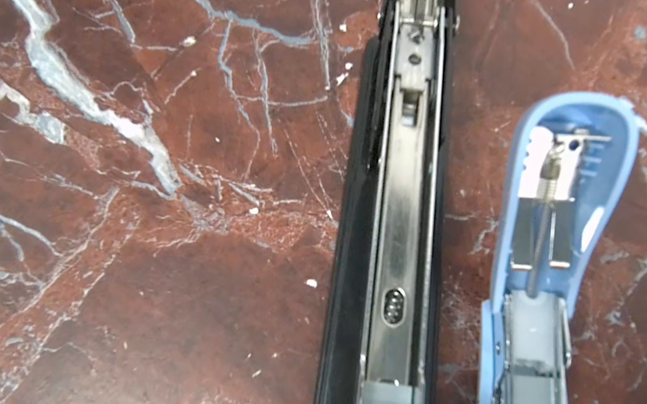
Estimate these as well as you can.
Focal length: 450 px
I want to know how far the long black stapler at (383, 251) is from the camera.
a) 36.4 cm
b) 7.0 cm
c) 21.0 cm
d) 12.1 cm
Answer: d
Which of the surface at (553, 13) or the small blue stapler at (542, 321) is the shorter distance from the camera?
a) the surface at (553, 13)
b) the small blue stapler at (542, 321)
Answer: b
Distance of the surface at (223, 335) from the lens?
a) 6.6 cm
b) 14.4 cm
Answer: b
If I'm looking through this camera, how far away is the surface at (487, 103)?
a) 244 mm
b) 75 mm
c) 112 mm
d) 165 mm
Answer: d
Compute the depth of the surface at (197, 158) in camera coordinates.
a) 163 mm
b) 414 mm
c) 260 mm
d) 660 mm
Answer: a
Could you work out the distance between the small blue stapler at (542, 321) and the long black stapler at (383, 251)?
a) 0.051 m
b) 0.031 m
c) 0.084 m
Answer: a
